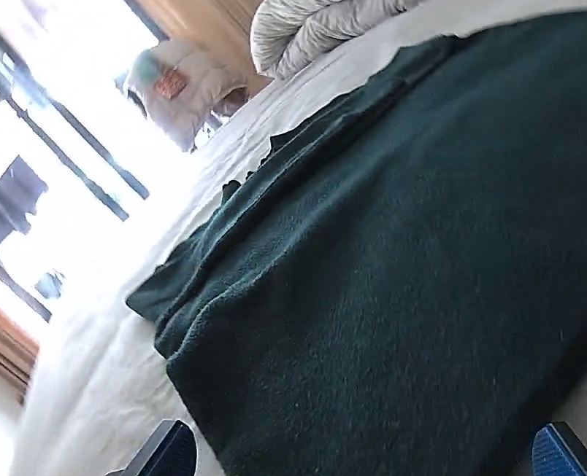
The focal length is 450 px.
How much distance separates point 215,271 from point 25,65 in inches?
110.66

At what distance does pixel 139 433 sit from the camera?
32.7 cm

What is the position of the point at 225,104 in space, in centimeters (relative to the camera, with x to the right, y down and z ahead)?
(-39.6, -75.8, 247.2)

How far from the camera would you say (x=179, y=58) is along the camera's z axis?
233.8 centimetres

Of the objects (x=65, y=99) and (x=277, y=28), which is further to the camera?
(x=65, y=99)

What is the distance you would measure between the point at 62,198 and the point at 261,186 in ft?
8.523

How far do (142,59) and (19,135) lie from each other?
3.162 ft

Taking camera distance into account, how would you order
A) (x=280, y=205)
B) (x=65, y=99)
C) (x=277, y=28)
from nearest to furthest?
(x=280, y=205), (x=277, y=28), (x=65, y=99)

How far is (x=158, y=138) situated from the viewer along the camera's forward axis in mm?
2454

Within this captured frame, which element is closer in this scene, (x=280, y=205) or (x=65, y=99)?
(x=280, y=205)

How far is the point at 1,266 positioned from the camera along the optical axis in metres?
2.345

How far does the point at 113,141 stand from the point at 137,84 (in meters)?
0.543

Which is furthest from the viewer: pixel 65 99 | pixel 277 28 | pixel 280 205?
pixel 65 99

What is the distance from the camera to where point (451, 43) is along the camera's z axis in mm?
445

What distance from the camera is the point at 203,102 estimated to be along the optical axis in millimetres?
2352

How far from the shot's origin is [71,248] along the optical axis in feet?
8.737

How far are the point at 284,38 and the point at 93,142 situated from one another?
5.038 feet

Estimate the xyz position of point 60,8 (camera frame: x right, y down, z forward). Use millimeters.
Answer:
(-1671, -1639, 2547)

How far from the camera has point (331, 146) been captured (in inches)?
18.00

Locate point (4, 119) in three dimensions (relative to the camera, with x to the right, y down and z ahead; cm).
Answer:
(-185.8, -81.7, 238.4)

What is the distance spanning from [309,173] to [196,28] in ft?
8.354

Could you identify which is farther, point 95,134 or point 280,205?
point 95,134

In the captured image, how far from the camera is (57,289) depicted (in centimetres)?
263.2
